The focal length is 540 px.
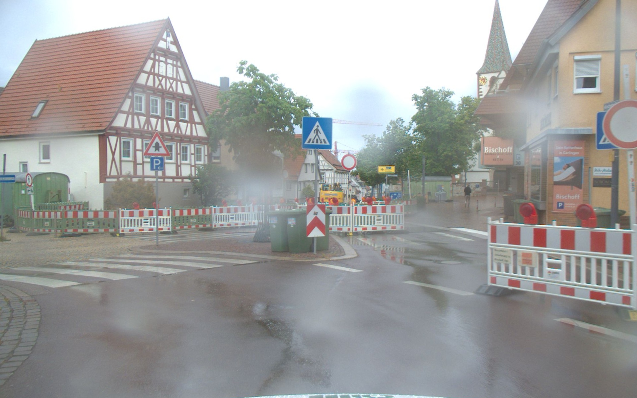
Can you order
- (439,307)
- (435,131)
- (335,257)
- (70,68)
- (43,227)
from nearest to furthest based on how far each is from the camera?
1. (439,307)
2. (335,257)
3. (43,227)
4. (70,68)
5. (435,131)

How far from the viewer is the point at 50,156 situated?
105 feet

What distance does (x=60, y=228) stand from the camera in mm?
21838

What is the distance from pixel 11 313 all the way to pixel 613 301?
778 cm

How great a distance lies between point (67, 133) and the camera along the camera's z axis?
31.0m

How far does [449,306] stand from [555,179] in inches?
518

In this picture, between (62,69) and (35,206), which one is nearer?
(35,206)

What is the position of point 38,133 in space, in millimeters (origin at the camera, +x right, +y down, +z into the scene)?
(-17122, -3564, 32176)

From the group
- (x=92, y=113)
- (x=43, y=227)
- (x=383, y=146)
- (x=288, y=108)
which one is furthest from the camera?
(x=383, y=146)

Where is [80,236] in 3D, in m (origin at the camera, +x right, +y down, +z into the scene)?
(-9.92, 1.58, 21.89)

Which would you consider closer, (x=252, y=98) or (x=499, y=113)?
(x=252, y=98)

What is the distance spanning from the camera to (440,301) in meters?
7.47

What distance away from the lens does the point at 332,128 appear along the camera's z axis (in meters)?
13.0

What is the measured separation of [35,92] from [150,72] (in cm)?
906

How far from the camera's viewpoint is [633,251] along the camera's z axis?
6559mm

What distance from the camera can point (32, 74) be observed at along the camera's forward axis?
3710cm

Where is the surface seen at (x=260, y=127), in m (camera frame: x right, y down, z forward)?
(-2.22, -2.27, 18.80)

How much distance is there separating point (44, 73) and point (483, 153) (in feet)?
96.7

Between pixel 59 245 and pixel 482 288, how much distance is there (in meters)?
15.6

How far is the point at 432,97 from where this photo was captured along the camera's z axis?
59.7 m

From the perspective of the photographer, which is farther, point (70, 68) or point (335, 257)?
point (70, 68)

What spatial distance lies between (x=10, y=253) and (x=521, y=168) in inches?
1253

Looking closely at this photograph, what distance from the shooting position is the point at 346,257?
42.0 feet
